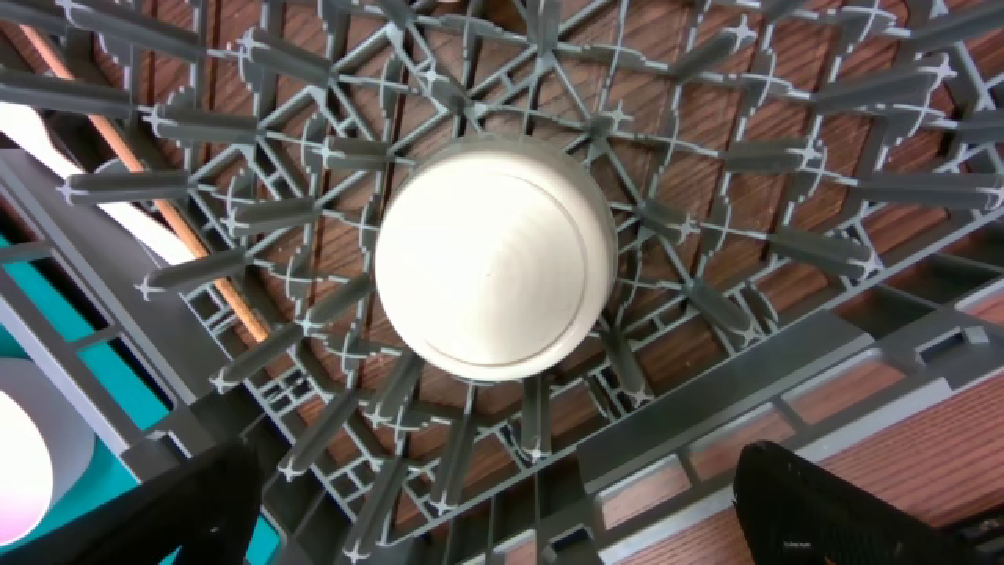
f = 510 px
Question: Find the distance between the upturned bowl at (x=494, y=259) and the camera. Reply in plain English.
Answer: From the viewpoint of this photo, the upturned bowl at (x=494, y=259) is 20.2 cm away.

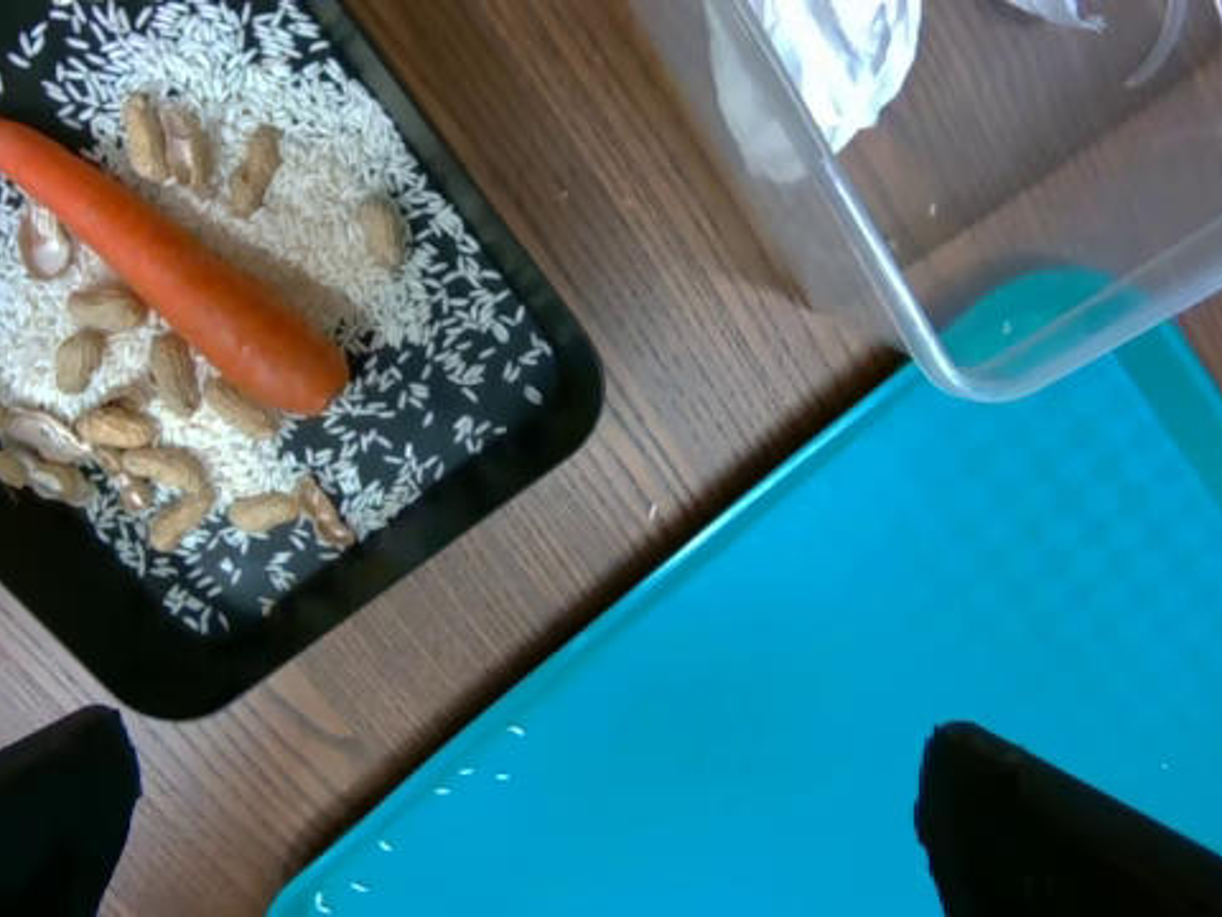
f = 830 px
Question: Find the distance between the black tray at (x=523, y=383) and the camera. Reply in plain English.
Answer: From the viewpoint of this photo, the black tray at (x=523, y=383) is 28.1 cm away.

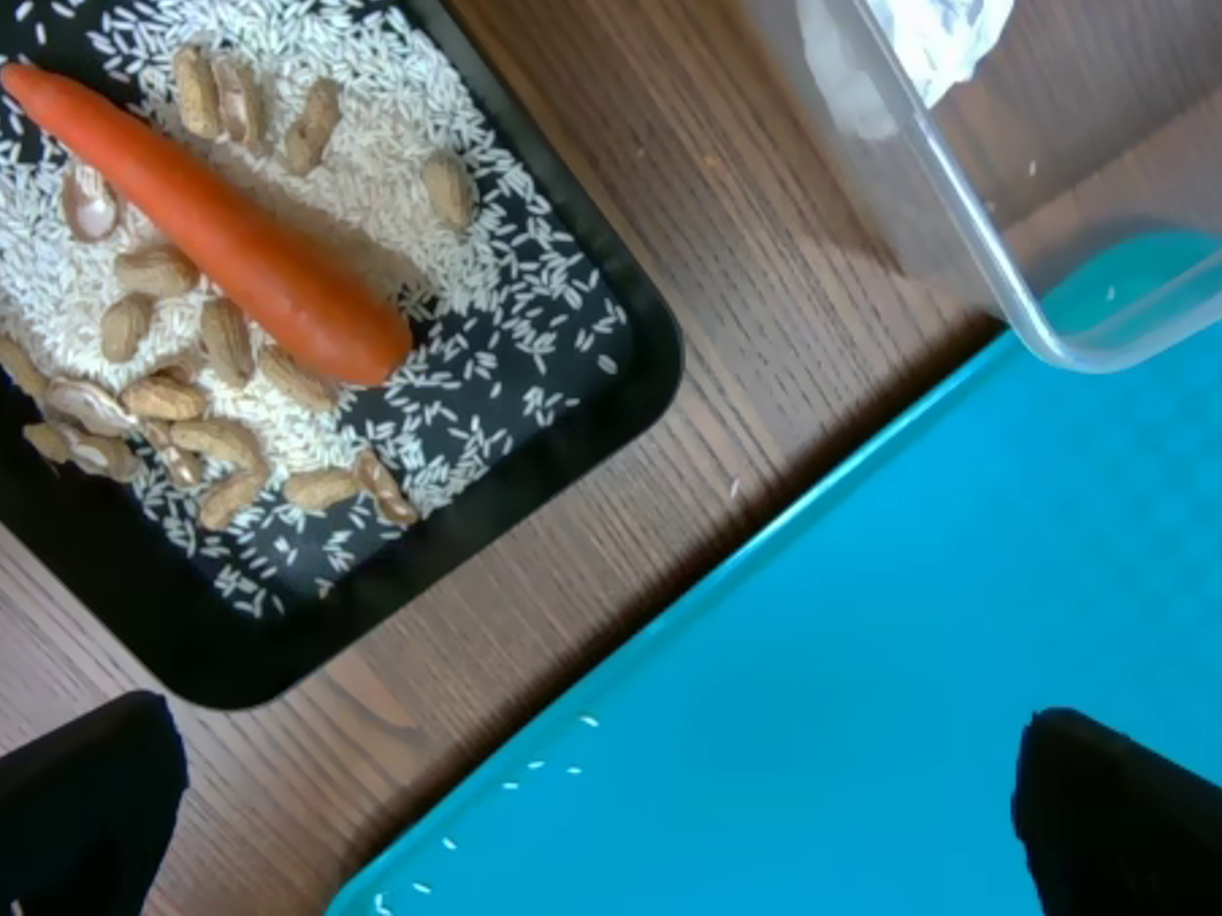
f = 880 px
Question: Find the distance between the carrot at (x=209, y=226) and the camera. Reply in plain English.
Answer: From the viewpoint of this photo, the carrot at (x=209, y=226) is 24.5 cm away.

